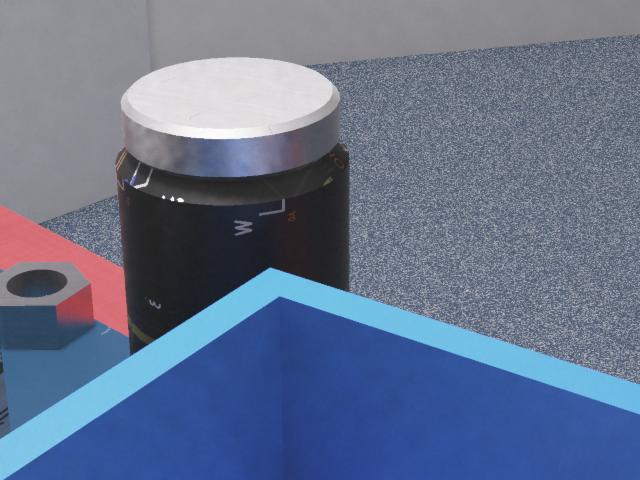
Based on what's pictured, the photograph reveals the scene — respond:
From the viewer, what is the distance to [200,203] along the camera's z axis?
389mm

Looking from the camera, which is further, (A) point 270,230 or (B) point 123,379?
(A) point 270,230

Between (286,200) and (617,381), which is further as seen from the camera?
(286,200)

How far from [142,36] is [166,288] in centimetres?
246.2

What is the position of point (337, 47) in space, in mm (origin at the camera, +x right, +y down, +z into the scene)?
(43, -474, 3592)

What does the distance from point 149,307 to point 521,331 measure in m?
2.025

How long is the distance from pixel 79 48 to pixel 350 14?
39.94 inches

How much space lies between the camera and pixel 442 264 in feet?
8.588

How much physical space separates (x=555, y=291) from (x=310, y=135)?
2171 mm

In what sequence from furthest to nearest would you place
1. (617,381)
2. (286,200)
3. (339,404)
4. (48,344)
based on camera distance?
(48,344) → (286,200) → (339,404) → (617,381)

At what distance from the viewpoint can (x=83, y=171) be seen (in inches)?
110.81

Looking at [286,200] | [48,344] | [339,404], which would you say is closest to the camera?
[339,404]

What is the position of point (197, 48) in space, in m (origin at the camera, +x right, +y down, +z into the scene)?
(-0.294, -0.460, 3.502)

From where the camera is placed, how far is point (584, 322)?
2.423 meters

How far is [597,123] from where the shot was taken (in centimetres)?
322.7

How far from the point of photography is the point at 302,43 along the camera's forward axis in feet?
11.696

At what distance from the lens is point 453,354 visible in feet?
1.119

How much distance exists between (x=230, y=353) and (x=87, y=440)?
5.0 cm

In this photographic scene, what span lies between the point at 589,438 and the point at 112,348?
211 mm

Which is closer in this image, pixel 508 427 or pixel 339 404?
pixel 508 427

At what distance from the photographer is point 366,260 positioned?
8.643ft

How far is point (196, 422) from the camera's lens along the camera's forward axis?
350 mm

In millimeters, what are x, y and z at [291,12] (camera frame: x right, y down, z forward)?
(-69, -549, 3524)
